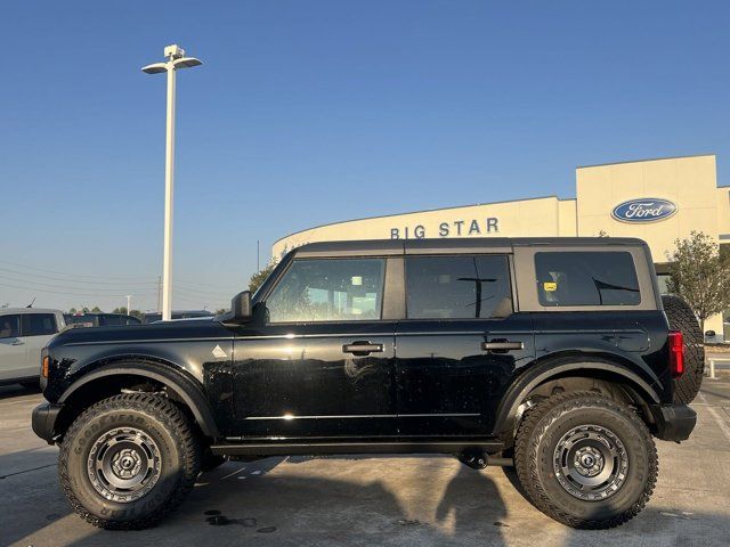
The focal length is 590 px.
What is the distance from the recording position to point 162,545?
3908 mm

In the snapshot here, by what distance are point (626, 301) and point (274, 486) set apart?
11.1 feet

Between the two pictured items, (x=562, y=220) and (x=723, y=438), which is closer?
(x=723, y=438)

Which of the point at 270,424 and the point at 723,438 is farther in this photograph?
the point at 723,438

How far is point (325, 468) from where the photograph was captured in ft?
19.3

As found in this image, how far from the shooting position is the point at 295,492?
5.09 meters

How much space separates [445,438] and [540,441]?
664mm

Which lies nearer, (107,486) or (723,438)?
(107,486)

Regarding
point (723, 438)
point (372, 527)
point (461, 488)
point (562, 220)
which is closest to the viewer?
point (372, 527)

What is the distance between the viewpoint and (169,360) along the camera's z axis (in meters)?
4.36

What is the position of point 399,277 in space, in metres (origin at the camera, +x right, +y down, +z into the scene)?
(0.27, 0.03, 4.55)

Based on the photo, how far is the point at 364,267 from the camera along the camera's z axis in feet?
15.1

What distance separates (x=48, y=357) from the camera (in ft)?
14.6

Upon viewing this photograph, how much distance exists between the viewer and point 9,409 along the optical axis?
1027cm

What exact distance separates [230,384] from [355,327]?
3.25 ft

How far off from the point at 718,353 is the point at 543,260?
2147cm

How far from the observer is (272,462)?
20.5 feet

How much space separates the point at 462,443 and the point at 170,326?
239cm

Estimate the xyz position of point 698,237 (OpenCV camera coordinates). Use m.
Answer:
(14.20, -1.53, 25.31)

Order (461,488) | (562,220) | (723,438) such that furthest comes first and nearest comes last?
(562,220), (723,438), (461,488)

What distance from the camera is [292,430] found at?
4312mm

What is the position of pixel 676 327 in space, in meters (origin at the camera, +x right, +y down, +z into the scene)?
(2.45, 0.42, 4.66)

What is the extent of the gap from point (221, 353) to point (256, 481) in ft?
5.83
